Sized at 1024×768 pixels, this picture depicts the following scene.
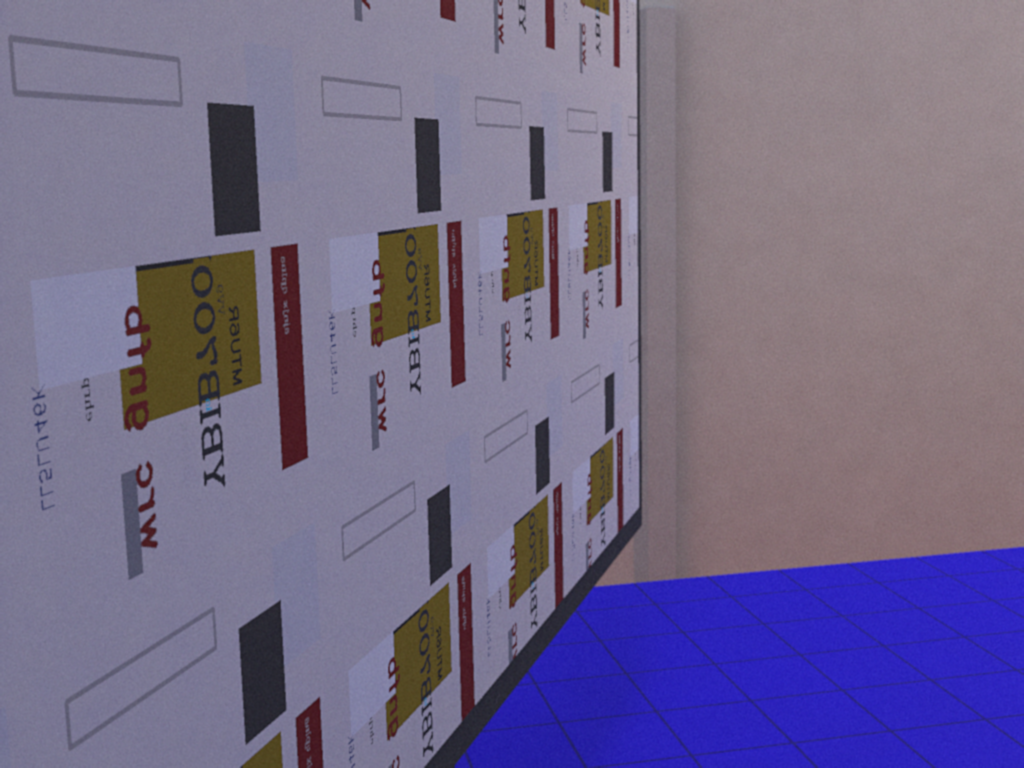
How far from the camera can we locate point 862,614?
2.419ft

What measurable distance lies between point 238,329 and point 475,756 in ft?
1.23

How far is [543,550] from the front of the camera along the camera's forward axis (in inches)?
17.36

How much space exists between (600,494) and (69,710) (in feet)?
1.11

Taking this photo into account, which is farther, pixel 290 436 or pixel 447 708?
pixel 447 708

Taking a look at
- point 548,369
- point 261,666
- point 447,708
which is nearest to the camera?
point 261,666

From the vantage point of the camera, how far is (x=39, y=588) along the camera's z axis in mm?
188

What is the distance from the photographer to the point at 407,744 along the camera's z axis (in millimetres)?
327

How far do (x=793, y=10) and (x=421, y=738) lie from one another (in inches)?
95.33

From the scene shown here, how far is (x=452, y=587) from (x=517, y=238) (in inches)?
4.46

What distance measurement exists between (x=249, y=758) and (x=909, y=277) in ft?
7.97

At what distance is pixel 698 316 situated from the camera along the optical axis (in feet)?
8.96

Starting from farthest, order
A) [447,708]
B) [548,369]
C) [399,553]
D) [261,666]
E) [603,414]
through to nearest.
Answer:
[603,414]
[548,369]
[447,708]
[399,553]
[261,666]

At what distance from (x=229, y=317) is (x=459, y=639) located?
15.5cm

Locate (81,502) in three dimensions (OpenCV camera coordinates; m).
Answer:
(-0.066, 0.018, 0.197)

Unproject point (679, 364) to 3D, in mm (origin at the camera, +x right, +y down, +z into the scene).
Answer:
(360, -42, 2767)

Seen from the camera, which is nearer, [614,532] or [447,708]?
[447,708]

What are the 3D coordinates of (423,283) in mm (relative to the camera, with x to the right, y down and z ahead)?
(-23, -26, 328)

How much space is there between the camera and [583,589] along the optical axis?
498 mm

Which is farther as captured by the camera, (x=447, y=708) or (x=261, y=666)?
(x=447, y=708)

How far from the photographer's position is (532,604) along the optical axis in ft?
1.41

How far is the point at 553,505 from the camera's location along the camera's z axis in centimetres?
45.1

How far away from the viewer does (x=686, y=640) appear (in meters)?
0.70
